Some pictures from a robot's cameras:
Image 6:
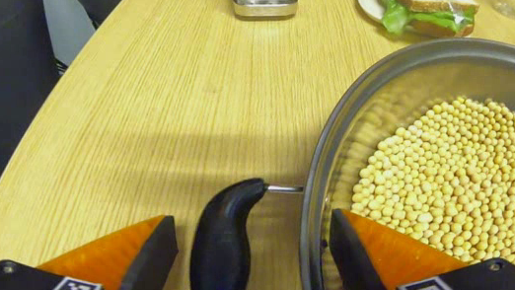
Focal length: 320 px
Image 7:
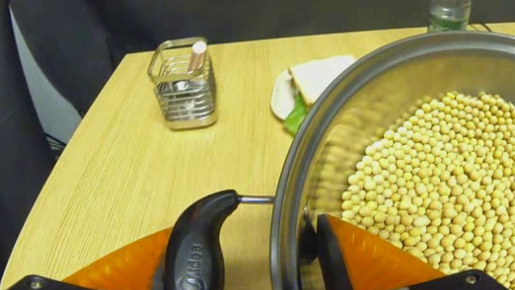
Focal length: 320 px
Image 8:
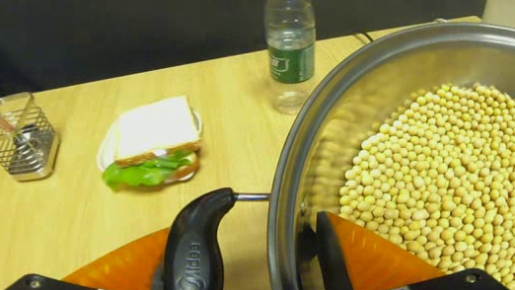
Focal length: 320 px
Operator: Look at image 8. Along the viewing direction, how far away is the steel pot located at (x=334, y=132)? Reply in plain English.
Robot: The steel pot located at (x=334, y=132) sits about 17.4cm away.
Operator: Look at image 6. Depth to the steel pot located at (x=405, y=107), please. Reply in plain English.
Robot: It's about 18.3cm away.
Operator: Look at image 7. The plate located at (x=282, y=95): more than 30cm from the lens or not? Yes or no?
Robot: yes
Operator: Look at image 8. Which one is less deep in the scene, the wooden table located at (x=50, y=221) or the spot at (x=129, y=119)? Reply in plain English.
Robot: The wooden table located at (x=50, y=221), it seems.
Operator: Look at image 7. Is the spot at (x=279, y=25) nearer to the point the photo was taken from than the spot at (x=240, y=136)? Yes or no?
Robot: no
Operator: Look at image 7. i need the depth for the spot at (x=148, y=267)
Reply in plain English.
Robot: That's 10.0cm.
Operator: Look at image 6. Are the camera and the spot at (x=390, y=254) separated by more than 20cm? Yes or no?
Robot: no
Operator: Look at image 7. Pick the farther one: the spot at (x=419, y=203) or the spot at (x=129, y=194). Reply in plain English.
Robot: The spot at (x=129, y=194) is farther.
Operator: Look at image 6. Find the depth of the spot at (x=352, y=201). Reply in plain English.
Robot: 16.6cm.
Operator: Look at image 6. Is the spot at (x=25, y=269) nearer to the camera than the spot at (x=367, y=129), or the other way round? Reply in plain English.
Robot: The spot at (x=25, y=269), it seems.
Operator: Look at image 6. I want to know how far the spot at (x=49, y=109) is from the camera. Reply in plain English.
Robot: I'd estimate 20.6cm.
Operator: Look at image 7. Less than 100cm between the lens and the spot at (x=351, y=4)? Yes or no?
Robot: yes
